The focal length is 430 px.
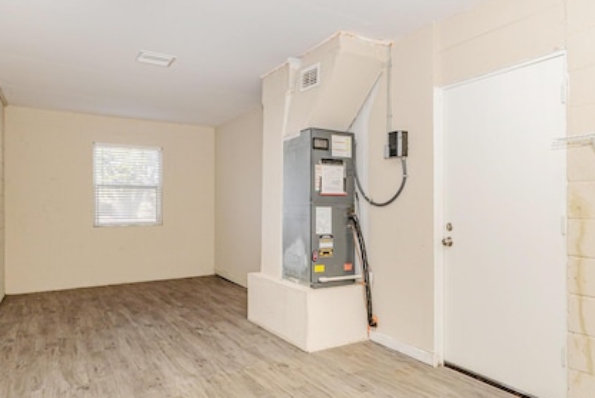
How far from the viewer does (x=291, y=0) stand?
119 inches

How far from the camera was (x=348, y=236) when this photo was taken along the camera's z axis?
12.9 ft

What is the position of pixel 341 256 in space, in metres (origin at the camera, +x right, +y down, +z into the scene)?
(0.41, 0.53, 3.90)

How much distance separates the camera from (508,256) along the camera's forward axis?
267 centimetres

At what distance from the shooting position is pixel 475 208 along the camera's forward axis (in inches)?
114

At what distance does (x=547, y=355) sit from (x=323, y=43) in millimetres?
2927

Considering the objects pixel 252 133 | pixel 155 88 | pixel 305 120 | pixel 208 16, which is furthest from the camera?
pixel 252 133

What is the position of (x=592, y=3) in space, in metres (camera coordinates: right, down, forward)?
(1.65, -1.09, 2.26)

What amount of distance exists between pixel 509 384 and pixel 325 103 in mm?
2599

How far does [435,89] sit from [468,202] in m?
0.91

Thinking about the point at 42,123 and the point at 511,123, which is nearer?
the point at 511,123

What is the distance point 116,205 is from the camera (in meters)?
7.09

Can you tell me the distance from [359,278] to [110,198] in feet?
15.4

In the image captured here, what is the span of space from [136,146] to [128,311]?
9.71ft

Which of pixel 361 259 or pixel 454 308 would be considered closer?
pixel 454 308

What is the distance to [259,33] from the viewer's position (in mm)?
3600

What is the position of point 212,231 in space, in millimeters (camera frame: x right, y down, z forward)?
(-1441, 573, 7726)

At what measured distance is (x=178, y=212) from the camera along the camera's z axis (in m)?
7.47

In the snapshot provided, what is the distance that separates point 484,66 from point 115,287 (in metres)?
6.01

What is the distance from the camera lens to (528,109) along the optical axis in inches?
102

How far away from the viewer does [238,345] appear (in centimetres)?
380

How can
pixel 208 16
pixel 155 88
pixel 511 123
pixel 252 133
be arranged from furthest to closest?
pixel 252 133
pixel 155 88
pixel 208 16
pixel 511 123

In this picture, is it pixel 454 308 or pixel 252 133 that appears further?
pixel 252 133
